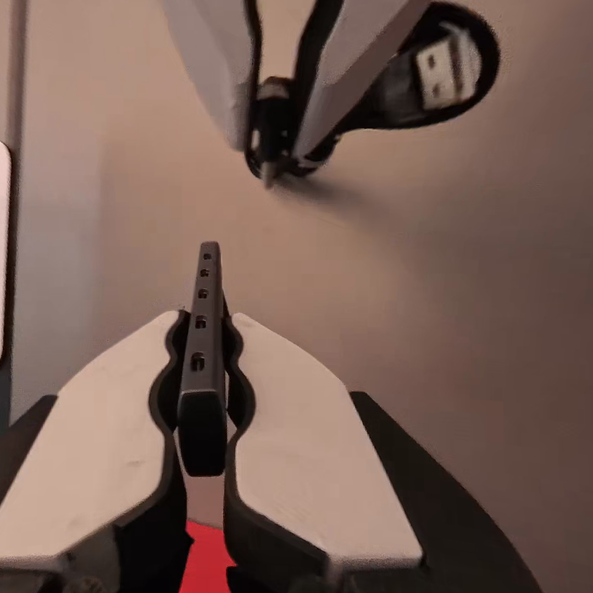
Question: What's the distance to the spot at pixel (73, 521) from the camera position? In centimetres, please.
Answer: 5.9 cm.

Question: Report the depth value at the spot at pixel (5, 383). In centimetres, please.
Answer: 36.5 cm.

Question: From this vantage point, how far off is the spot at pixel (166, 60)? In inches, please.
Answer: 13.3 in.

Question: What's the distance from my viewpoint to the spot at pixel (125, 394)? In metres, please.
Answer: 0.087 m.

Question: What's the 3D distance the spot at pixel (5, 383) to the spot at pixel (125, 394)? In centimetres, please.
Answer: 37.1 cm.

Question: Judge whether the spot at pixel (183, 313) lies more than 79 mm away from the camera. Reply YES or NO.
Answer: YES.

